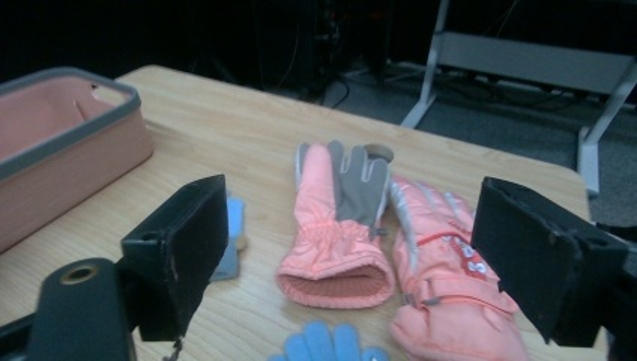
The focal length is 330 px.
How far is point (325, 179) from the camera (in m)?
0.333
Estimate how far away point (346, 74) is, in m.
2.073
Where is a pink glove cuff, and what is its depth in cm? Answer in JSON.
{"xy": [335, 274], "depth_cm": 26.2}
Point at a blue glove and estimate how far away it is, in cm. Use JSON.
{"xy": [310, 346], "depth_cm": 25.2}
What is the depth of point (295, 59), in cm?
170.6
